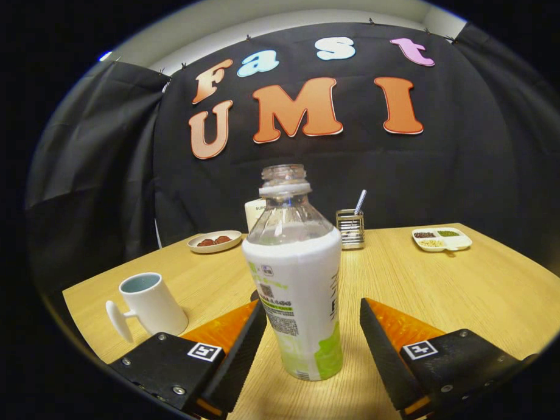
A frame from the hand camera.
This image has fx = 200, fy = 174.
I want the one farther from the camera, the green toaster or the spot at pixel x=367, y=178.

I don't see a green toaster.

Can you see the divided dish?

yes

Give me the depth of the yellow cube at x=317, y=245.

This photo doesn't show any yellow cube.

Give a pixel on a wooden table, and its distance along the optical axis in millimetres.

x=467, y=286, 182 mm

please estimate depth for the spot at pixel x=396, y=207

roughly 569 mm

